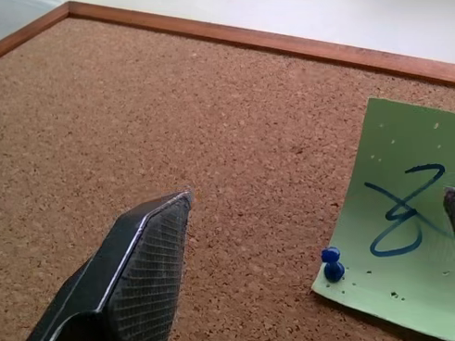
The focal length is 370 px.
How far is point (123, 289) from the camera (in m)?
0.06
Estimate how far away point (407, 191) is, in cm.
14.0
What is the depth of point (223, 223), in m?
0.15
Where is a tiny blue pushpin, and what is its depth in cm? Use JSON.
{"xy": [334, 270], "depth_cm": 12.6}
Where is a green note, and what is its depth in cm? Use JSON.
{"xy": [406, 279], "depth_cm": 12.6}
